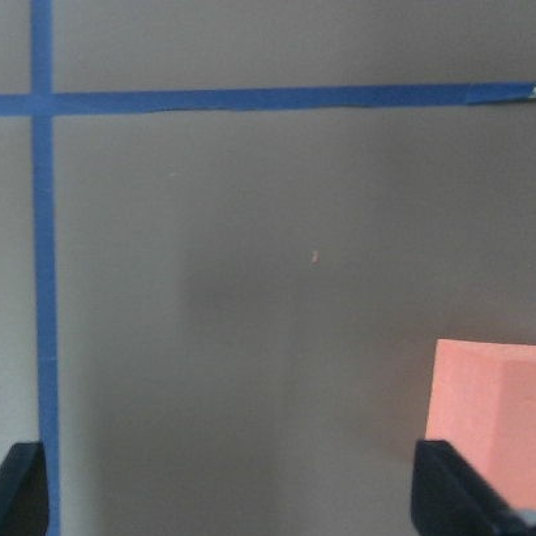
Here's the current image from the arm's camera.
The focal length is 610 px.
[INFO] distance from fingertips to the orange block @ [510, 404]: 13.0 centimetres
